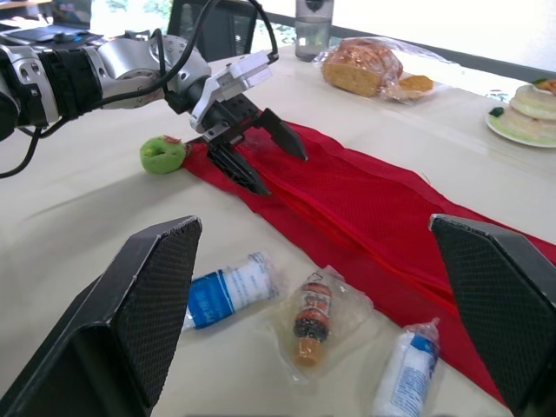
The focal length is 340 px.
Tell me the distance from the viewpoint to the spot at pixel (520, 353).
Approx. 0.064 m

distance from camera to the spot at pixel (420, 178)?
Approx. 0.390 m

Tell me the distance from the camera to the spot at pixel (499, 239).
Approx. 0.073 m

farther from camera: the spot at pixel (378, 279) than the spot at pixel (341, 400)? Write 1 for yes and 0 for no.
1

